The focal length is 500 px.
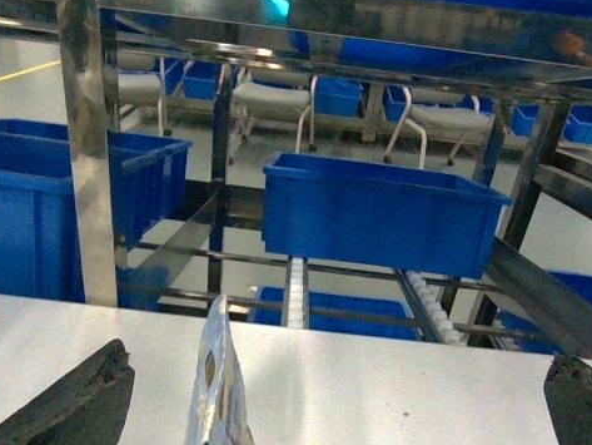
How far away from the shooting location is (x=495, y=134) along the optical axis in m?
1.192

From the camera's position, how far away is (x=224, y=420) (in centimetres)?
28.3

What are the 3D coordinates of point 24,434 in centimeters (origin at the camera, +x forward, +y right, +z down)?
(7.0, -3.9, 3.0)

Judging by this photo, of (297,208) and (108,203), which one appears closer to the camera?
(108,203)

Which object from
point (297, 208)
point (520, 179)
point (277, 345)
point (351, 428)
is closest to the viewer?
point (351, 428)

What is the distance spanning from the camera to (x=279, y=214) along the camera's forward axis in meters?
0.976

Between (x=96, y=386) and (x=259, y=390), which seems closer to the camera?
(x=96, y=386)

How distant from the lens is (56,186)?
0.587m

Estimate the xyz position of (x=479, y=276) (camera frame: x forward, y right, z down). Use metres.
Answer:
(0.999, 0.368, 0.108)

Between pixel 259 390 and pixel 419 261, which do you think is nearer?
pixel 259 390

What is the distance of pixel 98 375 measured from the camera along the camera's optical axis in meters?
0.085

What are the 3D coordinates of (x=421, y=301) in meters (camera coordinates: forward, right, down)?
(0.875, 0.220, 0.139)

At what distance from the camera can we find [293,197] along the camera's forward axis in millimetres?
960

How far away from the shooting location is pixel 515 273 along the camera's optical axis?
993mm

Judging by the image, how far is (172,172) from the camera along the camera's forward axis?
1.117 m

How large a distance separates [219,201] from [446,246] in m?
0.559

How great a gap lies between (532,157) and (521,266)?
0.304 meters

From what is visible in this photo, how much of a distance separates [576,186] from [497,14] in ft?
2.359

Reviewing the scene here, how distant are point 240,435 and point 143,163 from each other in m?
0.617

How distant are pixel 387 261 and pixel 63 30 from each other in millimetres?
718

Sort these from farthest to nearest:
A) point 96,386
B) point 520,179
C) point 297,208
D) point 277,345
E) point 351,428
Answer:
1. point 520,179
2. point 297,208
3. point 277,345
4. point 351,428
5. point 96,386

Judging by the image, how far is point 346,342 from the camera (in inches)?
21.83

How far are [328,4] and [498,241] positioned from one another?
81.6cm
